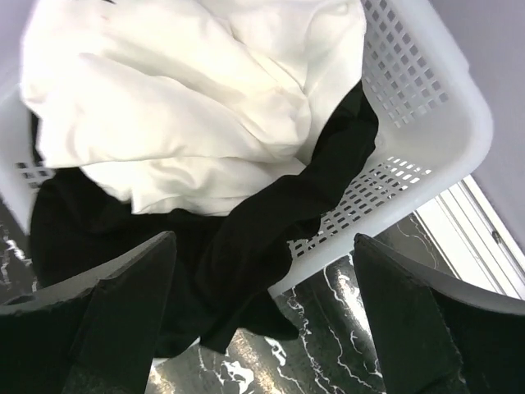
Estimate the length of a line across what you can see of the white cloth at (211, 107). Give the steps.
True size ~ 23.4 cm
Opposite edges: (29, 107), (335, 107)
Size in the image = 335 - 29 = 306 px
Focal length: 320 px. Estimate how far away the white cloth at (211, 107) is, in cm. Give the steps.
Depth = focal length * true size / size in the image = 320 * 23.4 / 306 = 24.5 cm
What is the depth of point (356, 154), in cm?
25.9
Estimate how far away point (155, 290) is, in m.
0.123
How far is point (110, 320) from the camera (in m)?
0.088
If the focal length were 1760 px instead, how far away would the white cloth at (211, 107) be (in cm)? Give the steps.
Depth = focal length * true size / size in the image = 1760 * 23.4 / 306 = 134.6 cm
